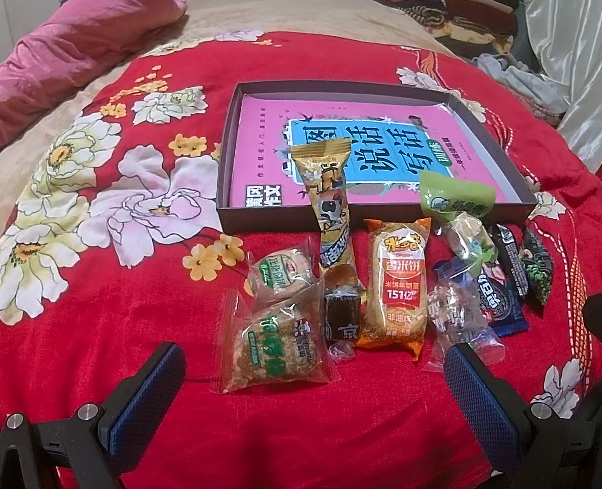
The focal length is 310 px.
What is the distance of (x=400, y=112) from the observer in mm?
373

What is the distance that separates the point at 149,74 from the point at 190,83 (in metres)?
0.119

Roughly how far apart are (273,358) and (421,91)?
395mm

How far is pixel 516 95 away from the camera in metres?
1.082

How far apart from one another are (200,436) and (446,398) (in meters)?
0.160

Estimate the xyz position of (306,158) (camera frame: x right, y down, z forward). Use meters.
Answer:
(0.003, -0.056, 0.195)

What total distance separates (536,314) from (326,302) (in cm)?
18.8

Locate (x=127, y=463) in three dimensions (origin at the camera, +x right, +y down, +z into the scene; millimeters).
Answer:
(-47, 57, 57)

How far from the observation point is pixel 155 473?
0.444 ft

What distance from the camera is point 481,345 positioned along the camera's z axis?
0.160 meters

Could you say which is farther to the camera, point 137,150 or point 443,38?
point 443,38

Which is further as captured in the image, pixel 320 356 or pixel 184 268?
pixel 184 268

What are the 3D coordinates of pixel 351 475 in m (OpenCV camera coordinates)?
(0.028, 0.137, 0.144)

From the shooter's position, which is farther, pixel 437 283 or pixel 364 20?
pixel 364 20

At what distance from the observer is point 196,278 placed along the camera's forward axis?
0.206 meters

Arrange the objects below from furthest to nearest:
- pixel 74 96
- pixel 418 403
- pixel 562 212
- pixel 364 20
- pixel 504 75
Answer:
1. pixel 504 75
2. pixel 364 20
3. pixel 74 96
4. pixel 562 212
5. pixel 418 403

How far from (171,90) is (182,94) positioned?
0.189 feet

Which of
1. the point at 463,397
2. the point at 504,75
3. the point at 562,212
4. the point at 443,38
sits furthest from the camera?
the point at 443,38

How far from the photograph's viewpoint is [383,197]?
0.890ft

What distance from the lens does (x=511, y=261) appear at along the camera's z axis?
21.1 centimetres

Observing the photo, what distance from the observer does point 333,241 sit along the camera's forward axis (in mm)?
195

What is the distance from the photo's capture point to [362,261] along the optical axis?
0.733 ft

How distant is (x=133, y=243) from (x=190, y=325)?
0.273 feet
